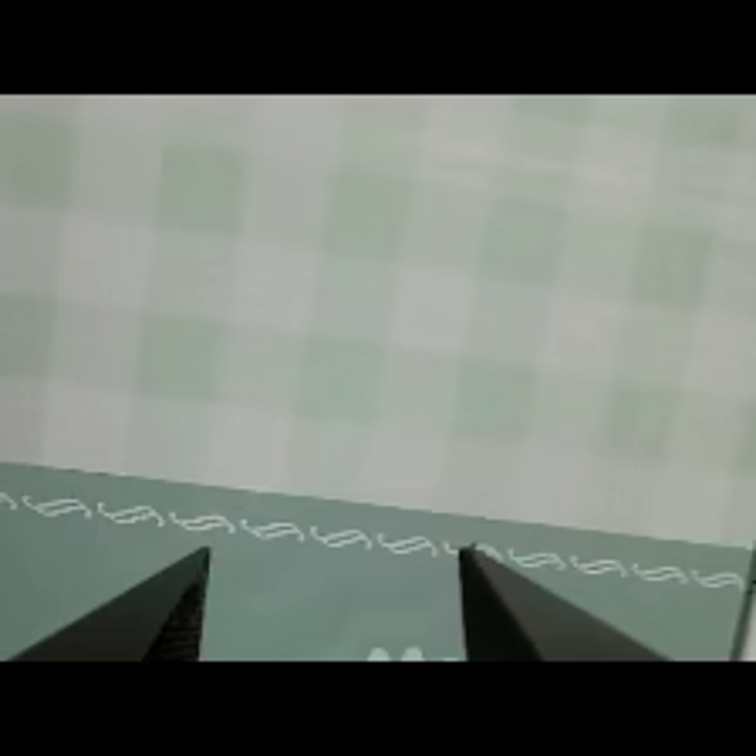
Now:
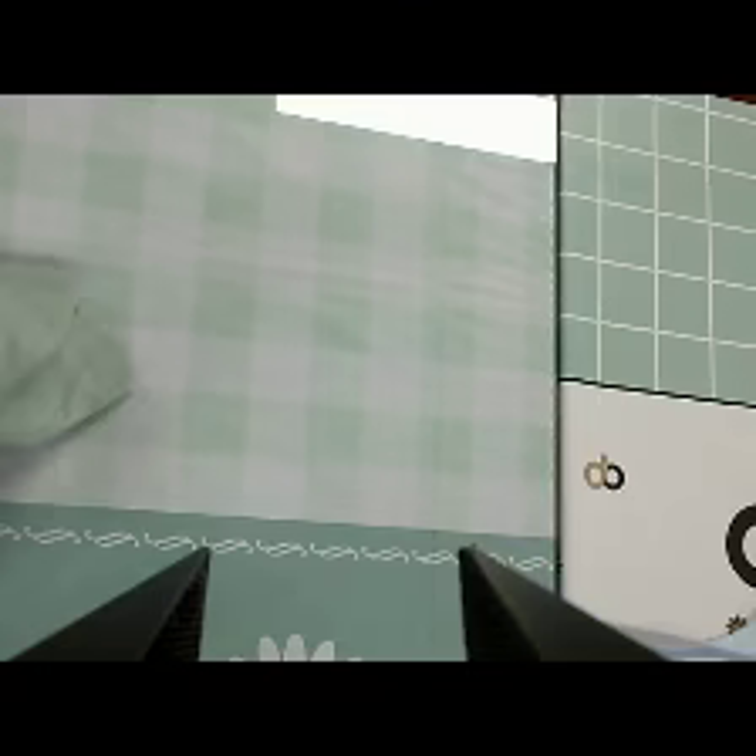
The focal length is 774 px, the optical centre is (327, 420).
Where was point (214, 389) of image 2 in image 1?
[335, 337]
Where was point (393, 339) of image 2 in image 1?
[584, 274]
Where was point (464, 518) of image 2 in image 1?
[643, 521]
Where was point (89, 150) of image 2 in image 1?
out of view
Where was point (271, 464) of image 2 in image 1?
[402, 440]
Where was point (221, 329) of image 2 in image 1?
[350, 252]
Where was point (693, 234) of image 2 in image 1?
out of view
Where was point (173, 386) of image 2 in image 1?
[282, 331]
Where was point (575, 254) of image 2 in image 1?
out of view
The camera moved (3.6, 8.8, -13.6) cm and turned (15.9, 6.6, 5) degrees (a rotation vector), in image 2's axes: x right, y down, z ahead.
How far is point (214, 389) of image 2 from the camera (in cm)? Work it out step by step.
Same point in image 1: (335, 337)
Lens distortion: small
Without the rotation = (335, 337) rotated by (-15.9, -6.6, -5) degrees = (247, 557)
Parallax in y = 557 - 389 = 168 px
Pixels from centre = 557 - 420 = 137 px
Depth = (focal length * move down - pixels from centre * move ahead) / parallax = (774 * 8.8 - 137 * (-13.6)) / 168 = (6811.2 - (-1863.2)) / 168 = 8674.4 / 168 = 51.6 cm
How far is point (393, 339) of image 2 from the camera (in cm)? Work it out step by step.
Same point in image 1: (584, 274)
Lens distortion: small
Without the rotation = (584, 274) rotated by (-15.9, -6.6, -5) degrees = (481, 475)
Parallax in y = 475 - 339 = 136 px
Pixels from centre = 475 - 420 = 55 px
Depth = (focal length * move down - pixels from centre * move ahead) / parallax = (774 * 8.8 - 55 * (-13.6)) / 136 = (6811.2 - (-748)) / 136 = 7559.2 / 136 = 55.6 cm
